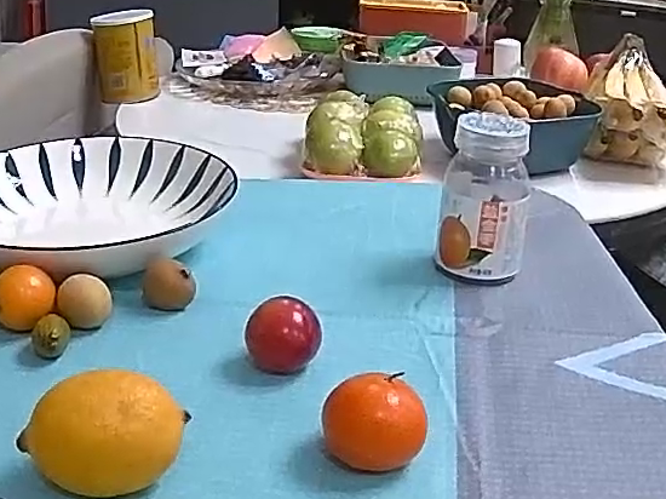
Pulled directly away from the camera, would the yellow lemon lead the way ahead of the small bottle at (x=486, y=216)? No
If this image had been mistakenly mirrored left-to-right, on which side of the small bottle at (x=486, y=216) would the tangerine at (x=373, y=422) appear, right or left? Right
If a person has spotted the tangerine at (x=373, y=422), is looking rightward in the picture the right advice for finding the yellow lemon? No
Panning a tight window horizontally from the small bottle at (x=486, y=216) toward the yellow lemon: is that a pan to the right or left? Left
